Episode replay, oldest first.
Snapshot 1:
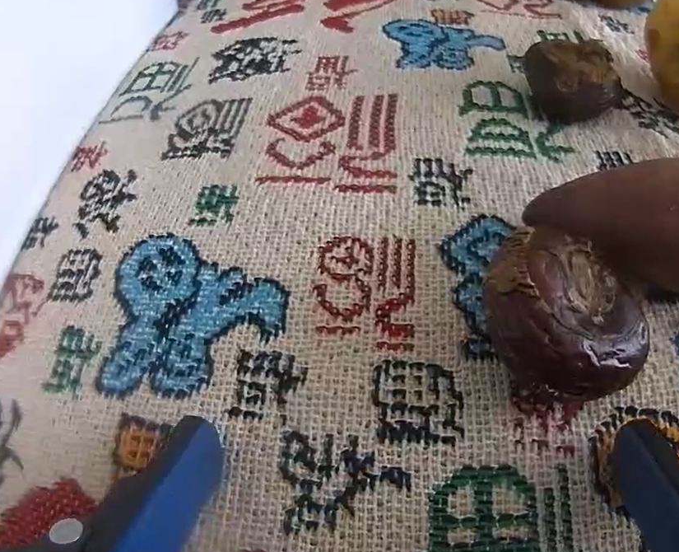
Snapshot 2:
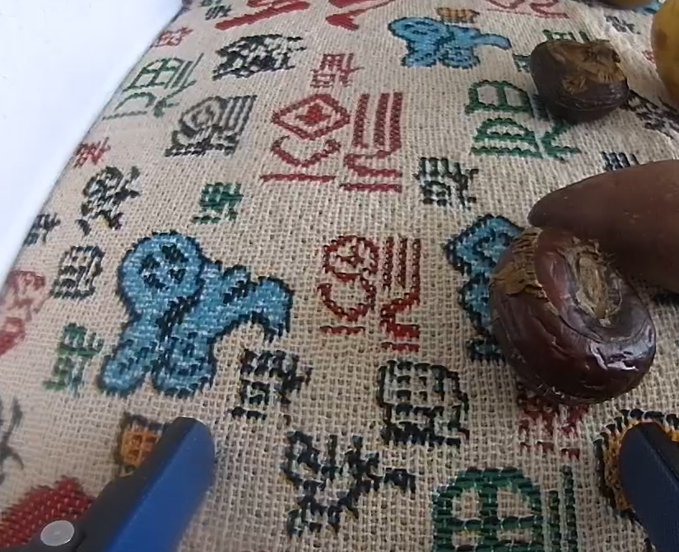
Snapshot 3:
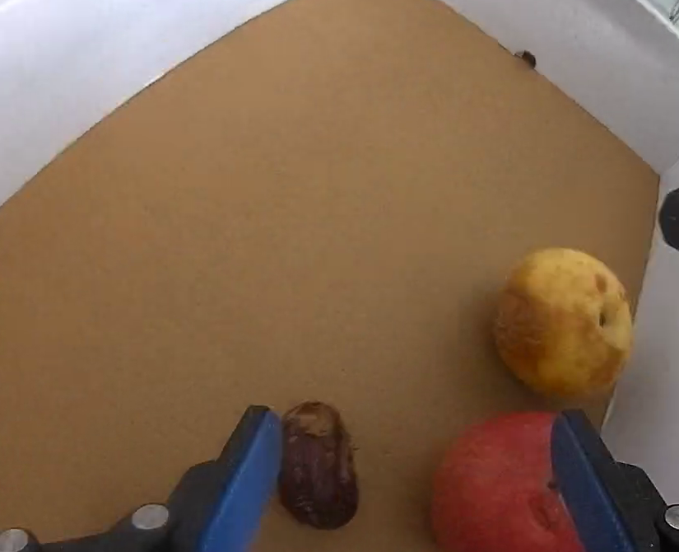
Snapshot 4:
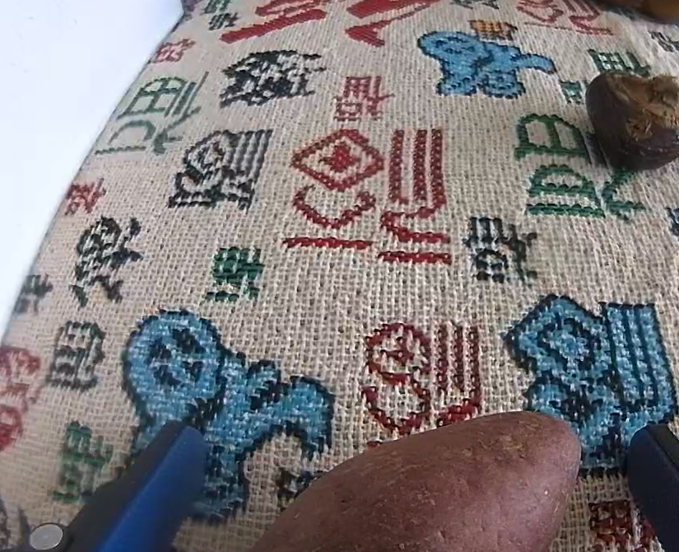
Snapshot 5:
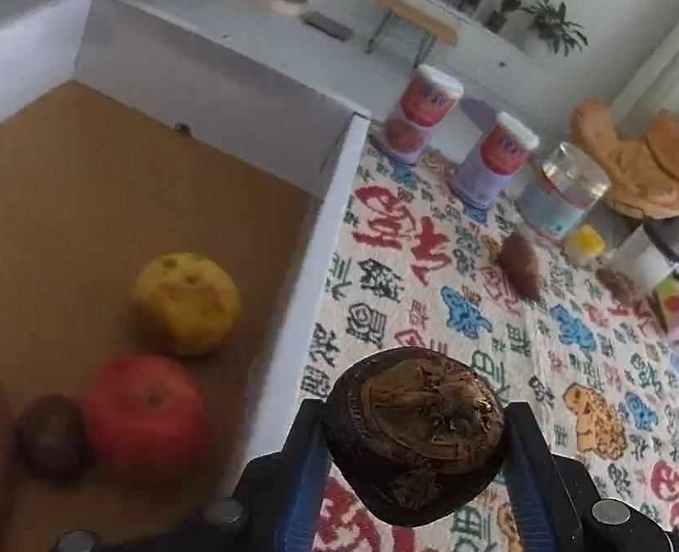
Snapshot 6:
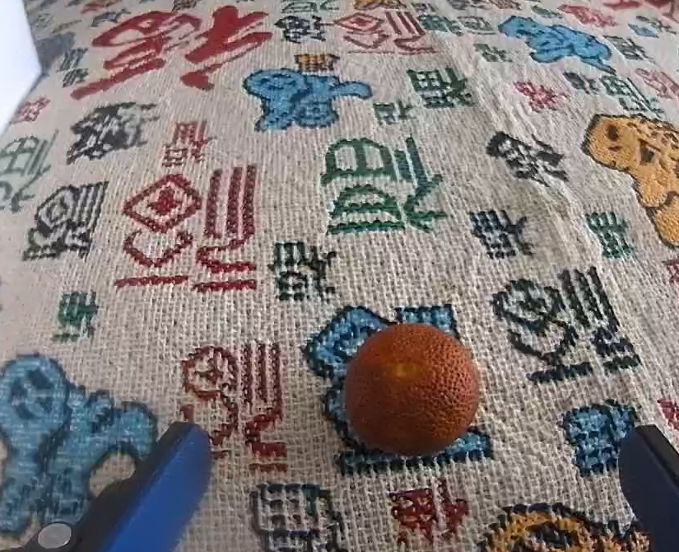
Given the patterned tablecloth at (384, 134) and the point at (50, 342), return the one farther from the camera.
patterned tablecloth at (384, 134)
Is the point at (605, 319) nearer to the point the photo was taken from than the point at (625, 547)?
nope
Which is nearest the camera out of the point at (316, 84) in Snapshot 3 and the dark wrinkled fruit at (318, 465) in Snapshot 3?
dark wrinkled fruit at (318, 465) in Snapshot 3
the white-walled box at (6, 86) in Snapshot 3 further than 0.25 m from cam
nope
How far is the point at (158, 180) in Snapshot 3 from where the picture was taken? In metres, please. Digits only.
0.221
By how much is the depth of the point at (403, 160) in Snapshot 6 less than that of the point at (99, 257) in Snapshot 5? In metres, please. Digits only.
0.137
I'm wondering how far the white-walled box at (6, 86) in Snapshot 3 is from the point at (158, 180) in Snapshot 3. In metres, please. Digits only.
0.086
